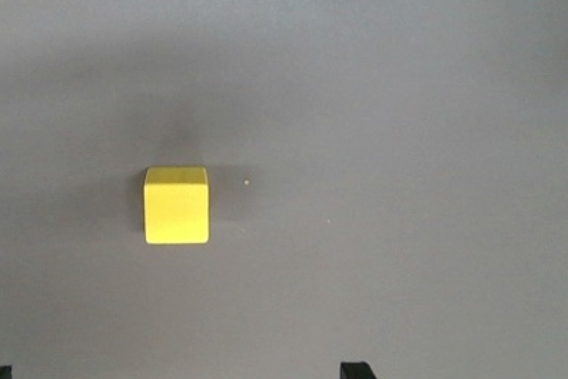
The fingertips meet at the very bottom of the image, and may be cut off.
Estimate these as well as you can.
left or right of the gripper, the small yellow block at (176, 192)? left
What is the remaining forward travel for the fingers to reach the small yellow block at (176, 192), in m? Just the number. 0.262
